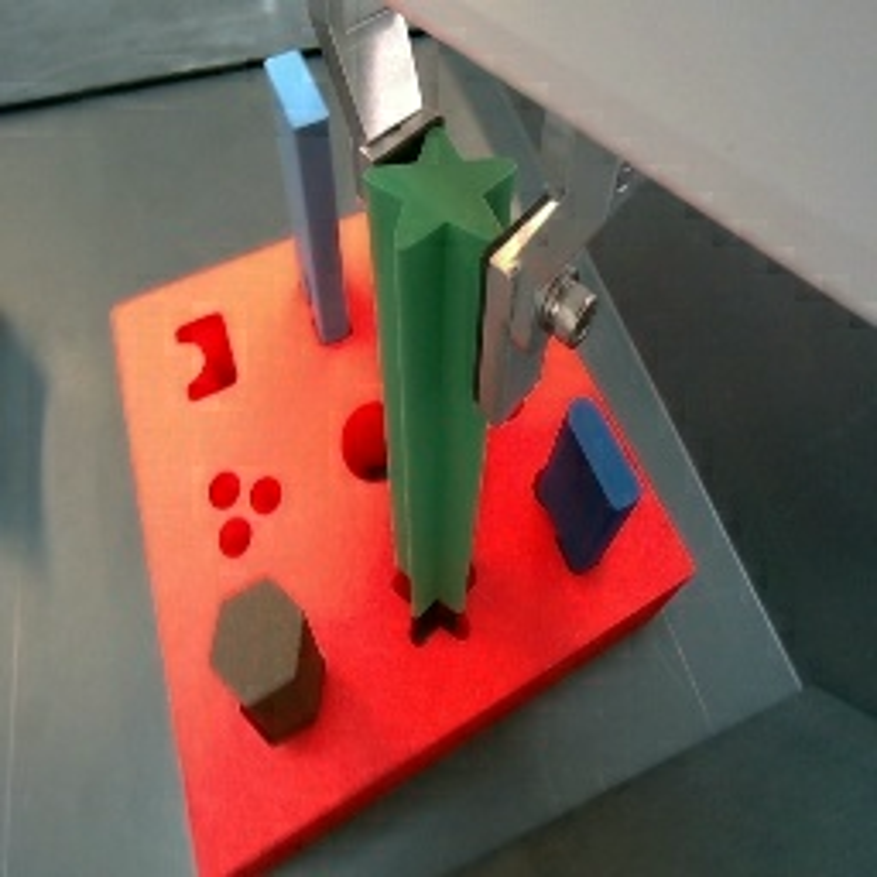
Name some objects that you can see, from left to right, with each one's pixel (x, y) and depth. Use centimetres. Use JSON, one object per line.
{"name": "red board with holes", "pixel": [258, 447], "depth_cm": 26.6}
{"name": "dark gray hexagonal block", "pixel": [265, 652], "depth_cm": 17.7}
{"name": "dark blue block", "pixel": [303, 114], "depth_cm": 21.1}
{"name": "dark blue block", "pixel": [587, 488], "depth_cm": 21.7}

